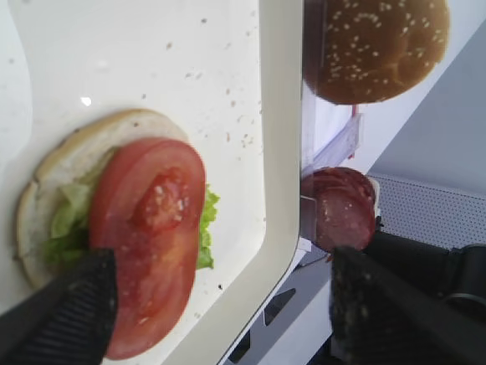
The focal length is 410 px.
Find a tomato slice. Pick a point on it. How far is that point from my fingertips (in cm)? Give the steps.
Where the fingertips would meet: at (225, 275), depth: about 12.1 cm
Tomato slice: at (149, 196), depth: about 15.5 cm
Forward = object depth - fingertip depth = 15.5 - 12.1 = 3.4 cm
Right of the fingertips: about -2.8 cm
Down from the fingertips: about -2.2 cm
Distance = sqrt(forward^2 + right^2 + down^2) = sqrt(3.4^2 + (-2.8)^2 + (-2.2)^2) = 4.9 cm
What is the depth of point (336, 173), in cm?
31.1
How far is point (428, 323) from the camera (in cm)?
7.6
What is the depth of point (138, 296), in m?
0.162
